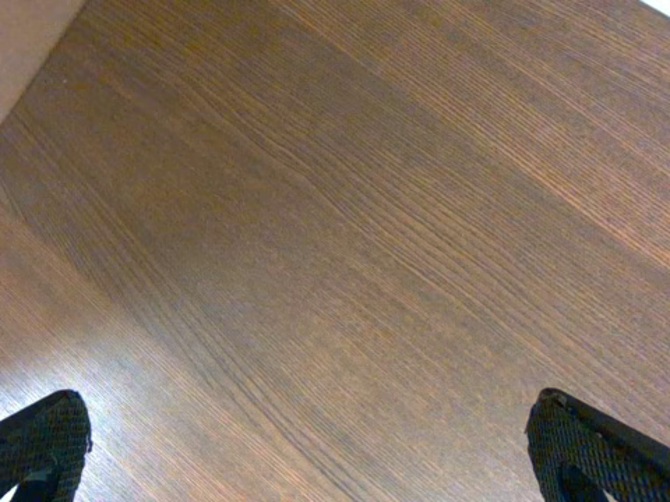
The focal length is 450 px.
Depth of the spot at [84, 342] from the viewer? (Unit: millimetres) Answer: I'd say 381 millimetres.
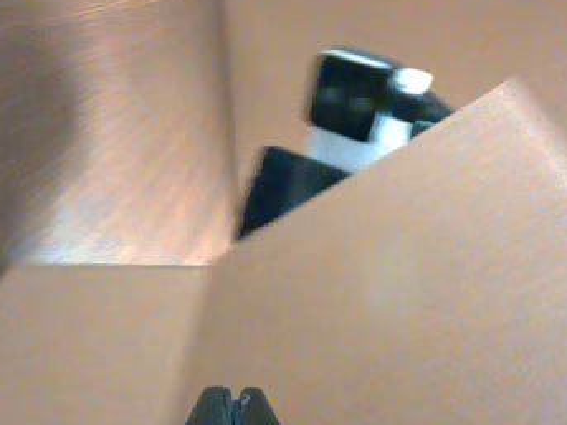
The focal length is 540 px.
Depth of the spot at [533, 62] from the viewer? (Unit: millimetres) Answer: I'd say 826 millimetres.
